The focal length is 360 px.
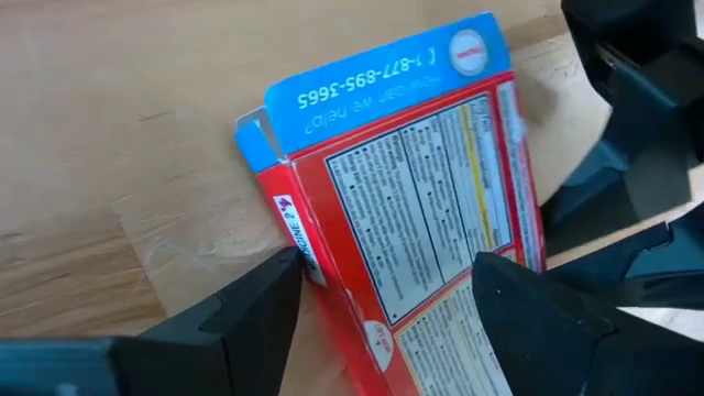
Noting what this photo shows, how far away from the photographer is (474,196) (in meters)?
0.114

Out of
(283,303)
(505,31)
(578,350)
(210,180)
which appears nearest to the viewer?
(578,350)

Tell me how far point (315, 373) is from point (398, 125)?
0.085 metres

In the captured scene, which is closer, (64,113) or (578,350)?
(578,350)

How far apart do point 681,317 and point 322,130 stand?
0.290 metres

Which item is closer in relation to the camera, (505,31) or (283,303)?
(283,303)

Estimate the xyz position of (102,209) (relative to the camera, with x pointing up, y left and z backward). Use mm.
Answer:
(-2, 69, -97)

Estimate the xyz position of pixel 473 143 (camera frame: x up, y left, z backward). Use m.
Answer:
(0.019, -0.037, -0.112)

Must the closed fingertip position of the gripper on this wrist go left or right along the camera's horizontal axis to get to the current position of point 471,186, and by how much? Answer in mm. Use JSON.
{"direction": "right", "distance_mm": 27}

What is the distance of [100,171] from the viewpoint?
97mm

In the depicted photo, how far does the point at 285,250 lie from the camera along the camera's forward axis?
0.103 meters

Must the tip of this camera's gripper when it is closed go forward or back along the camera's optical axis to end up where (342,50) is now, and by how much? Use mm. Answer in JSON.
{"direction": "forward", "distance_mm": 23}

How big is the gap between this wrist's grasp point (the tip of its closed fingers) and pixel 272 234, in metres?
0.039

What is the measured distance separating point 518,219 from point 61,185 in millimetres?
139

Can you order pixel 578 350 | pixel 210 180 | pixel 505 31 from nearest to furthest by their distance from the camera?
pixel 578 350 → pixel 210 180 → pixel 505 31

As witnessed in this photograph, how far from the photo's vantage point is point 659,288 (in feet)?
0.385

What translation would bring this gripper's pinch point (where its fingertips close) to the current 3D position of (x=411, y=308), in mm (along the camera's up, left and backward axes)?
(-14, -8, -1)

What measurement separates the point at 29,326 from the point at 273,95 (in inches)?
3.35

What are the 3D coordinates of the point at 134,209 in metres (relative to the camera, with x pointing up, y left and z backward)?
(-0.002, 0.063, -0.100)

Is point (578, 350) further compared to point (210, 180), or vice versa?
point (210, 180)

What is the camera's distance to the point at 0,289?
0.289 feet

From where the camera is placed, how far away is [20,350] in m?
0.034

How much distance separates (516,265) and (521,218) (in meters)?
0.038

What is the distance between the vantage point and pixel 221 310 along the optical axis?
0.066 meters

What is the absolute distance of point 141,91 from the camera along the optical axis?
4.03 inches

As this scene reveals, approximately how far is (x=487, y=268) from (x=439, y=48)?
0.065m

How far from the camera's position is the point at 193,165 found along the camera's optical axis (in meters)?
0.107
